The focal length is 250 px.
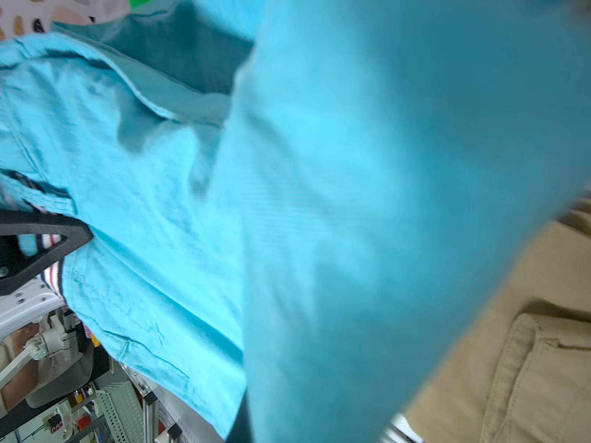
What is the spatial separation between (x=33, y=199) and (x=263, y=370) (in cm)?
19.6

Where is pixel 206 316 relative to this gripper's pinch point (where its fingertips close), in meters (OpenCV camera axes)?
(-0.049, 0.002, 0.049)

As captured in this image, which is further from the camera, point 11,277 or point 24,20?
point 24,20

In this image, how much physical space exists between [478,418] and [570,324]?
0.12 m

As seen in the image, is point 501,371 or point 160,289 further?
point 501,371

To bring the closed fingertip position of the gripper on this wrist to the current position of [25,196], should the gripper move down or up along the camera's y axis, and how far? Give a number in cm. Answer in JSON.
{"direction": "up", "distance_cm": 6.6}

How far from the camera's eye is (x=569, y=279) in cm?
18.1

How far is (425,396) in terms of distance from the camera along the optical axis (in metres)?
0.26

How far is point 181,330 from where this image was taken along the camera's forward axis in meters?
0.16

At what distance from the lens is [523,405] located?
8.29 inches

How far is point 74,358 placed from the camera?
3.776ft

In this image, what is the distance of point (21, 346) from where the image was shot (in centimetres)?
98.5

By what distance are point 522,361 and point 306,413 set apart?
9.22 inches

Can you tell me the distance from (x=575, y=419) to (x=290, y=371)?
0.25 meters

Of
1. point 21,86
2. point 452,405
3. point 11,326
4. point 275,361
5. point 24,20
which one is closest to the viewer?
point 275,361

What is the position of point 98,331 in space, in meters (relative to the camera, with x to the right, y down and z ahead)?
(-0.170, 0.088, 0.205)

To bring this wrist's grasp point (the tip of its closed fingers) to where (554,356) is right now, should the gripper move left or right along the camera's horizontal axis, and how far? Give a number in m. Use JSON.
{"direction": "right", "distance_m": 0.184}

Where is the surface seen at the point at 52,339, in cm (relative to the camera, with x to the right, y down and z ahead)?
(-101.7, 45.9, 98.5)

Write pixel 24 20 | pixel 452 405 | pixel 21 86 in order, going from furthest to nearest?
pixel 24 20 > pixel 452 405 > pixel 21 86

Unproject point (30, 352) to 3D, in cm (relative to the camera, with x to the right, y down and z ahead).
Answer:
(-107.4, 49.4, 94.8)

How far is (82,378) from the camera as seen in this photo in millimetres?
1326

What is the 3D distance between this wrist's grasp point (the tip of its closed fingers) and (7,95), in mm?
213

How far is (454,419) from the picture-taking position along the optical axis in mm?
245

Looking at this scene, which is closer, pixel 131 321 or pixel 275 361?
pixel 275 361

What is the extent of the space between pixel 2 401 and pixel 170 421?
978 mm

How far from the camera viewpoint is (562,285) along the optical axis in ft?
0.60

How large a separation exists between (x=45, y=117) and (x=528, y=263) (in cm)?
32.6
